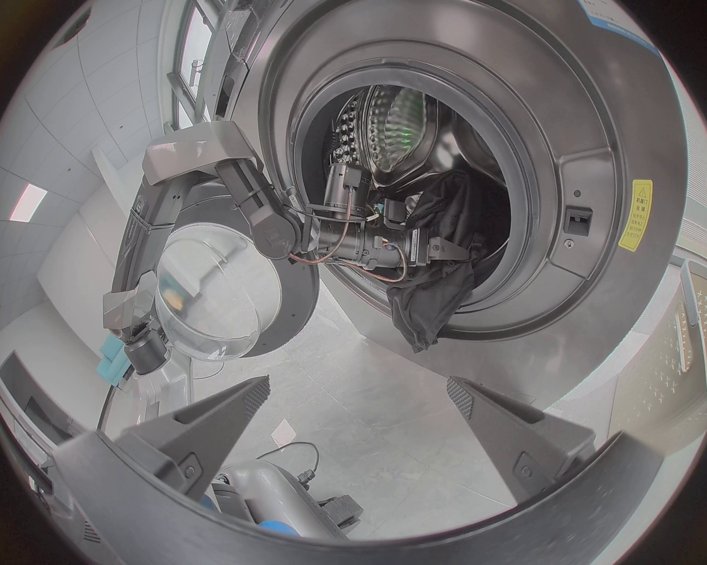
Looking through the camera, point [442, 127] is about 11.6 in away.
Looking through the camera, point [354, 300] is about 18.5 in away.
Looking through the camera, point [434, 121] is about 11.6 in away.
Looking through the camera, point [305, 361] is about 28.1 in away.
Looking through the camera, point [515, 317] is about 7.2 in away.
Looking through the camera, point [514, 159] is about 3.6 in away.
